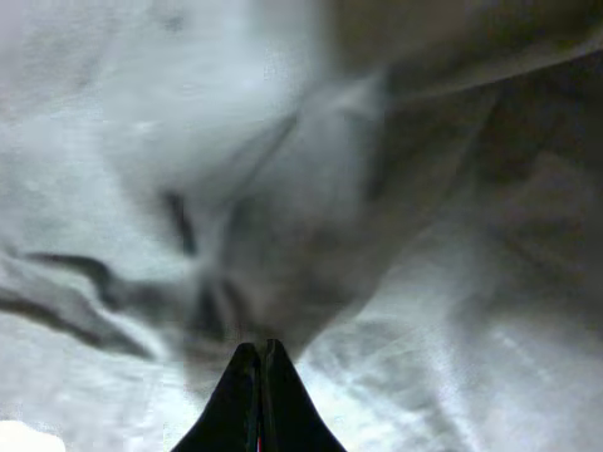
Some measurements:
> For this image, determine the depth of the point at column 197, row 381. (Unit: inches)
About 5.9 inches.
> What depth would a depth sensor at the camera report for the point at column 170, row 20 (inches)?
About 5.0 inches.
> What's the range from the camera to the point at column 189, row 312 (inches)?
About 5.7 inches.
